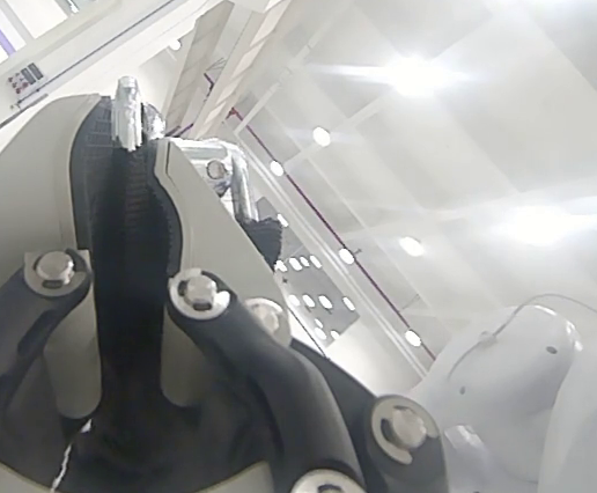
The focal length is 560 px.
Measured from the camera, the surface at (469, 109) is 17.5ft away.
Measured from the camera, the surface at (28, 229) is 0.3ft away.
Measured from the camera, the surface at (253, 78) is 22.7ft away.
Measured from the camera, the surface at (441, 276) is 23.9ft away.
Measured from the camera, the surface at (369, 442) is 0.3ft away.
Measured from the camera, the surface at (457, 210) is 21.2ft away.
The range from the camera to the surface at (403, 346) is 26.4ft.
A string stretched from the surface at (469, 109) to the surface at (457, 210) would measure 4.7ft.
